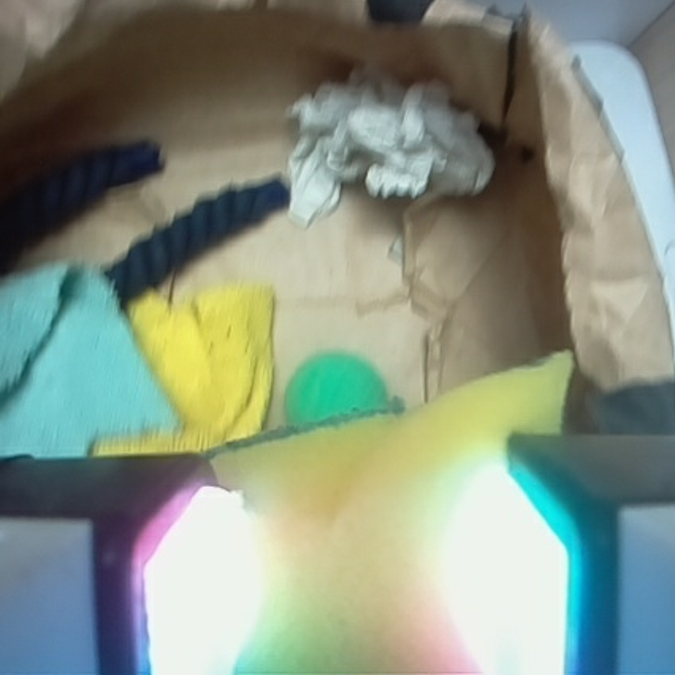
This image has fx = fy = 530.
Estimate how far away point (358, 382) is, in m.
0.195
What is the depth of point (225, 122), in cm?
22.6
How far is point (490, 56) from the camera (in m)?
0.161
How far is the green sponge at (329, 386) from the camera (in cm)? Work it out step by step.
Actual span ≈ 3.7 cm
Opposite edges: (285, 395), (380, 377)
Span in pixels = √((380 - 285)² + (395 - 377)²) = 97 px
Distance from the camera = focal length · actual span / span in pixels = 530 · 3.7 / 97 = 20.2 cm
